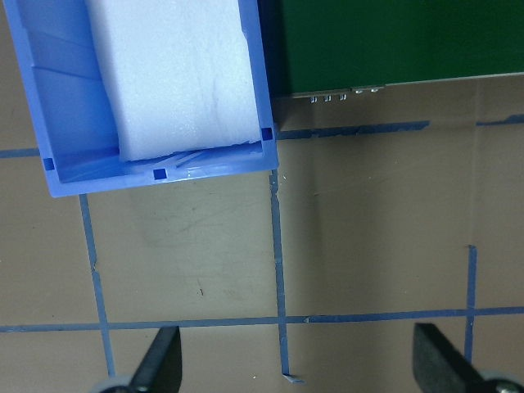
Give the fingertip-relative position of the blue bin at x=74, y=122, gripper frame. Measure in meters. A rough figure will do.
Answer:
0.20 meters to the left / 0.11 meters up / 0.21 meters forward.
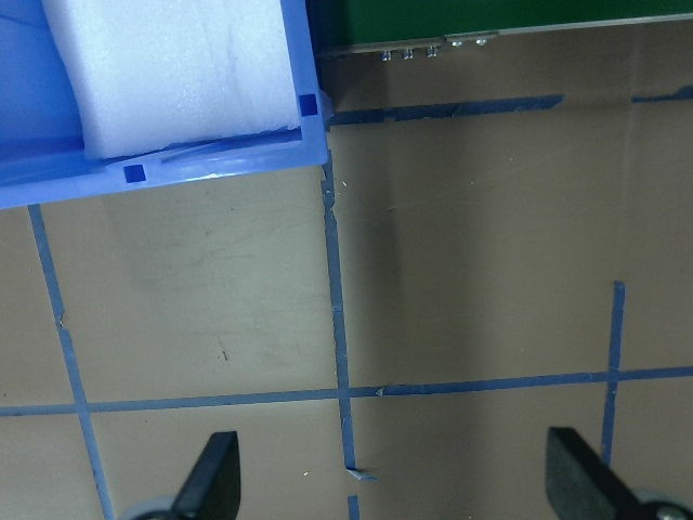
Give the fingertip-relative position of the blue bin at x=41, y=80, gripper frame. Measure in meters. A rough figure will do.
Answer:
0.22 meters to the left / 0.16 meters up / 0.19 meters forward.
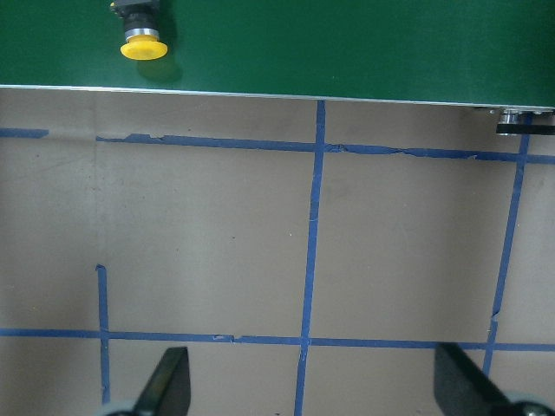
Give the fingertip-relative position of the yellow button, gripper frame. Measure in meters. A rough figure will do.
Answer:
0.13 meters to the left / 0.17 meters up / 0.20 meters forward.
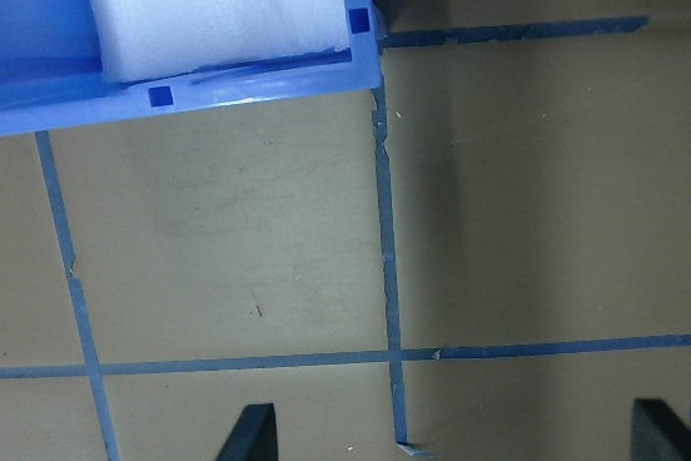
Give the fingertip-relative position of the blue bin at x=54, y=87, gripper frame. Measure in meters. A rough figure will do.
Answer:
0.21 meters to the left / 0.11 meters up / 0.18 meters forward.
